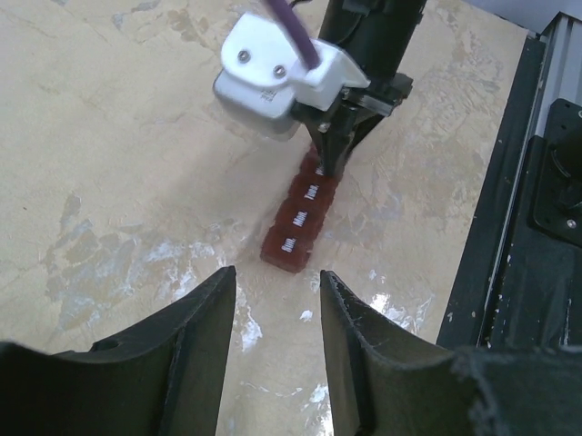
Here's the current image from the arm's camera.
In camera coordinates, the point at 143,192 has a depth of 31.9 cm.
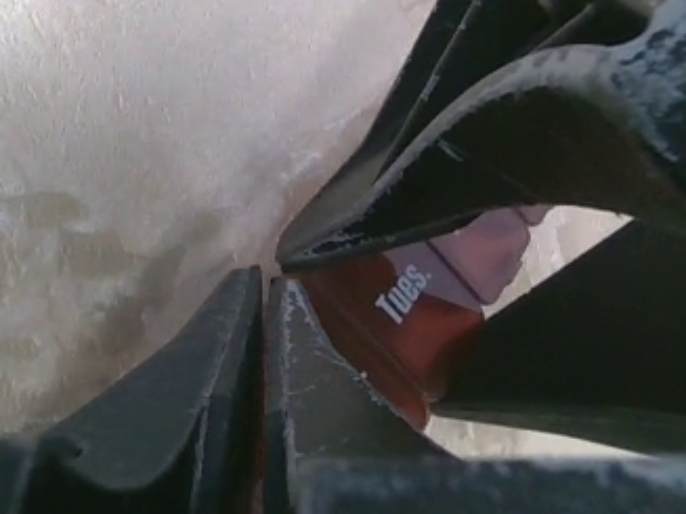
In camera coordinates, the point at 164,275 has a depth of 16.5 cm.
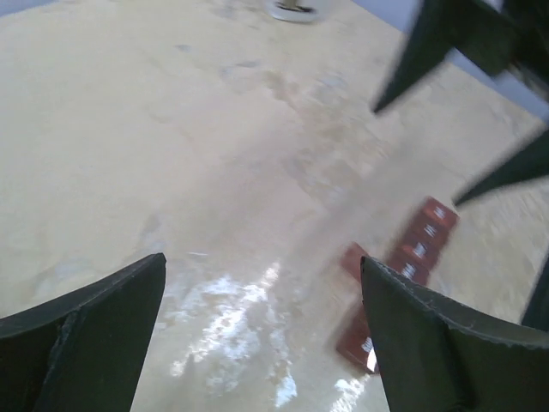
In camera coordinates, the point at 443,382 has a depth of 7.5 cm.
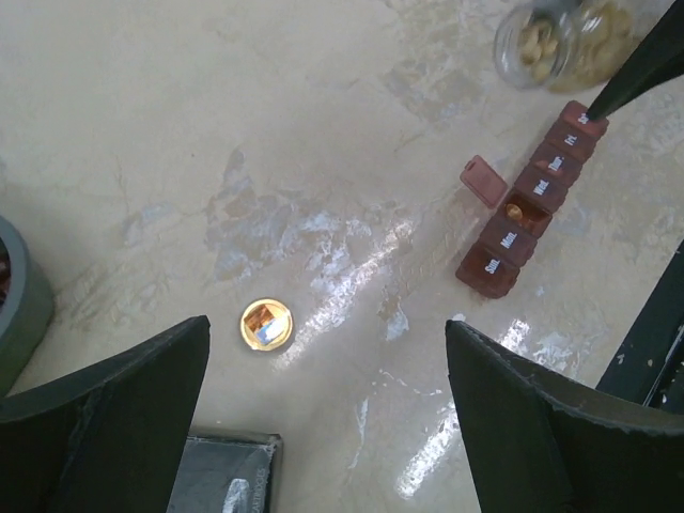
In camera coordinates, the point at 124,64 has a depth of 37.8 cm.
